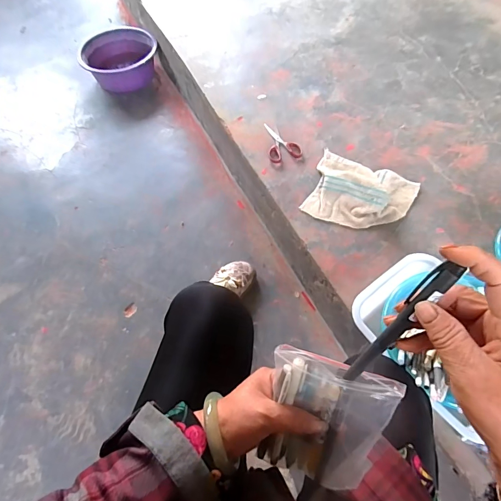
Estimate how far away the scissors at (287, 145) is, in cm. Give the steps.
Opposite edges: (266, 123), (273, 163)
Real span across the line of sight ≈ 10.6 cm
Span in pixels = √((273 − 266)² + (163 − 123)²) = 41 px
Focal length ≈ 360 px
Depth = focal length × real span ÷ span in pixels = 360 × 10.6 ÷ 41 = 93.1 cm
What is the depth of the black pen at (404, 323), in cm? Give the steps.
Opposite edges: (456, 263), (345, 379)
Real span across the line of sight ≈ 12.4 cm
Span in pixels = √((456 − 345)² + (379 − 263)²) = 161 px
Depth = focal length × real span ÷ span in pixels = 360 × 12.4 ÷ 161 = 27.7 cm
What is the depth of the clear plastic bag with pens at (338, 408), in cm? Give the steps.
Opposite edges: (273, 351), (404, 396)
Real span across the line of sight ≈ 13.5 cm
Span in pixels = √((404 − 273)² + (396 − 351)²) = 139 px
Depth = focal length × real span ÷ span in pixels = 360 × 13.5 ÷ 139 = 35.0 cm
